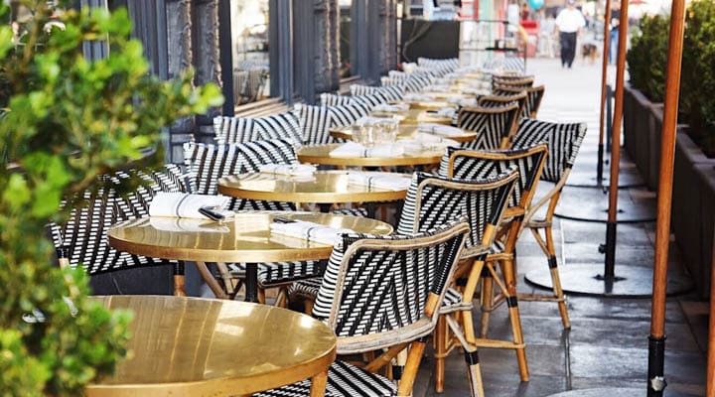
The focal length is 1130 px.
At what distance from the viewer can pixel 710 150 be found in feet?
20.6

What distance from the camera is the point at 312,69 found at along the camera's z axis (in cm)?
944

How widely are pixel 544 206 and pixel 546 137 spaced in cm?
330

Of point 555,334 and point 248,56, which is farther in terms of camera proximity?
point 248,56

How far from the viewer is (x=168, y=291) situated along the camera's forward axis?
5289 millimetres

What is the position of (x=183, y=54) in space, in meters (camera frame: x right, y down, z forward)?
(-0.87, -0.72, 5.64)

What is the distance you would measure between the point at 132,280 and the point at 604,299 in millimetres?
2389

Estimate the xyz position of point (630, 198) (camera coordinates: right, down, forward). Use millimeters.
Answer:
(2213, -4, 9141)

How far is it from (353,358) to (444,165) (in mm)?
894

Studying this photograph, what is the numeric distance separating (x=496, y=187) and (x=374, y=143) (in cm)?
190

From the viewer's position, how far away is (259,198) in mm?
4148

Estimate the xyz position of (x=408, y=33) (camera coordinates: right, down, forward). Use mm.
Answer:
(702, -2268, 15445)

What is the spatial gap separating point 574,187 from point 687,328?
4676mm

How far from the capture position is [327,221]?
369cm

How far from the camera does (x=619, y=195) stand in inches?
366

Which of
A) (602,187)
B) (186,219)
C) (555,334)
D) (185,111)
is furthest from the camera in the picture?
(602,187)

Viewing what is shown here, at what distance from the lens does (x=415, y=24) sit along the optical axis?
1538 cm

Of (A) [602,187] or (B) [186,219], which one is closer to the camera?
(B) [186,219]

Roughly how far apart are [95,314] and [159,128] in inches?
7.8

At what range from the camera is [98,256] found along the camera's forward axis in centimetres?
375

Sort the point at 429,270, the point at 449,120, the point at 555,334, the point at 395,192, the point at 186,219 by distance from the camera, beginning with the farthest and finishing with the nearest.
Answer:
the point at 449,120 → the point at 555,334 → the point at 395,192 → the point at 186,219 → the point at 429,270

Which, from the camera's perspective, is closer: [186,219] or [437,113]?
[186,219]

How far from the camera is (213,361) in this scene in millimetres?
1985
